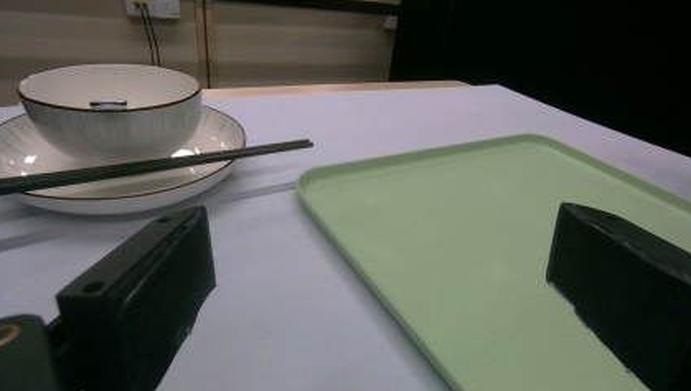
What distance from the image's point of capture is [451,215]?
305 millimetres

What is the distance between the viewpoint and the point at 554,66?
0.958 m

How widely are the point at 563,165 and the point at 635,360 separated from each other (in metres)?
0.425

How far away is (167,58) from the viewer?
1.399m

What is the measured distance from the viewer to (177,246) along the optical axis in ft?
0.239

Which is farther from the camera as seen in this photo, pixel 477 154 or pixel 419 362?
pixel 477 154

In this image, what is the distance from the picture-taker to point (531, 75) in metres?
1.029

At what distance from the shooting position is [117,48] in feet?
4.238

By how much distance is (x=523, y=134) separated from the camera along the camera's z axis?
47.0cm

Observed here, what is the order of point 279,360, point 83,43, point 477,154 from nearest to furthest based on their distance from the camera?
1. point 279,360
2. point 477,154
3. point 83,43

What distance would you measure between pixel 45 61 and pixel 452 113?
1.393m

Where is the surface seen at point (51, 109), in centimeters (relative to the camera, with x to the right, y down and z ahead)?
(-18.1, -5.3, 21.9)

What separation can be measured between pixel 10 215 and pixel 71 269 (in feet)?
0.260

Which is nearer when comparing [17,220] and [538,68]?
[17,220]

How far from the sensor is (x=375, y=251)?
25.4 centimetres

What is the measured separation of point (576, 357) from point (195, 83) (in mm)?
328

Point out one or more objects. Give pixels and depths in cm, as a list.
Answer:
- bowl [111, 108]: 23.1 cm

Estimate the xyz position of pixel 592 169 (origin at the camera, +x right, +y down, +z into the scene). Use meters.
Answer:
(0.301, -0.032, 0.433)
